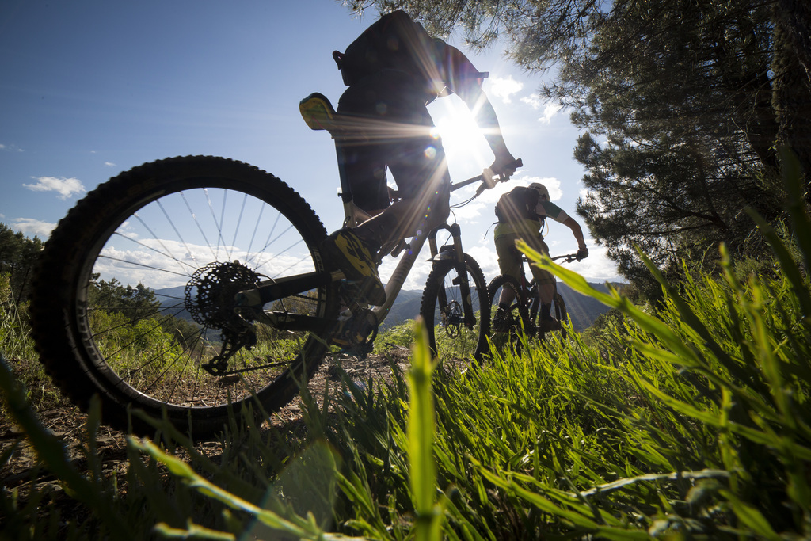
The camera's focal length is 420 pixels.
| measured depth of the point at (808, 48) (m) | 1.8 |
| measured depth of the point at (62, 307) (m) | 1.1 |
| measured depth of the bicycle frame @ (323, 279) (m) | 1.6 |
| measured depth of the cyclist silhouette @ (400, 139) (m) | 1.9 |
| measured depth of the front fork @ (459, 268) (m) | 2.5 |
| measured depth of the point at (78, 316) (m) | 1.2 |
